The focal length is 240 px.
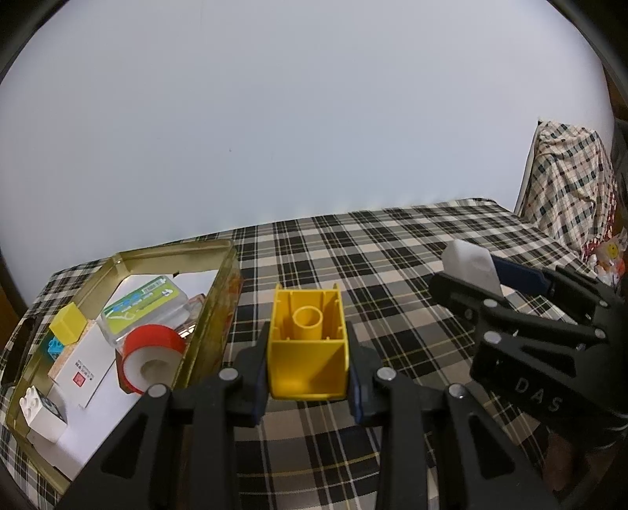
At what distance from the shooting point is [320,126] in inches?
13.54

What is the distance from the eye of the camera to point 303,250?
0.334 m

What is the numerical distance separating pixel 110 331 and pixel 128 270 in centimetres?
18.1

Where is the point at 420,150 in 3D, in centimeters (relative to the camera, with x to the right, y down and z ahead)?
(22.2, -23.4, 39.7)

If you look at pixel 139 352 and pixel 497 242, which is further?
pixel 497 242

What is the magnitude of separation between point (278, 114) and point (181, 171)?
18.0 cm

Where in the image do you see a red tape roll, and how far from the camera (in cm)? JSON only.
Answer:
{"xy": [150, 352], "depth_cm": 12.4}

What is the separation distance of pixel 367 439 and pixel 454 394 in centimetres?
9.1

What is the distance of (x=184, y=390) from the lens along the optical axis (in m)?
0.072

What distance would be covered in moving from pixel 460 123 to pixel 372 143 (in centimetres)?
23.4

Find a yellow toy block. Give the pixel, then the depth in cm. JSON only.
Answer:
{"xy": [308, 345], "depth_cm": 9.5}

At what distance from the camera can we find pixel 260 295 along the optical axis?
0.846 ft

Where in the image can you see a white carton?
[84,364]

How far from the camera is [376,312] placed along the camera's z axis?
225mm

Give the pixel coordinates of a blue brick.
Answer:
(54, 347)

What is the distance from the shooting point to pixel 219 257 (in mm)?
269

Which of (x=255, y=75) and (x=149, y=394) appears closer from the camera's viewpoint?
(x=149, y=394)

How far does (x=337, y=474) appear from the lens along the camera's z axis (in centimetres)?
10.4

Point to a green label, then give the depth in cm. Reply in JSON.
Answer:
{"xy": [143, 310], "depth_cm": 15.7}

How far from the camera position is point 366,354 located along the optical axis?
9.3cm

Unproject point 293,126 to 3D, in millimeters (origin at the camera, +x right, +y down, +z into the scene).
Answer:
(-23, -225, 336)

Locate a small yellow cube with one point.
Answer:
(70, 324)
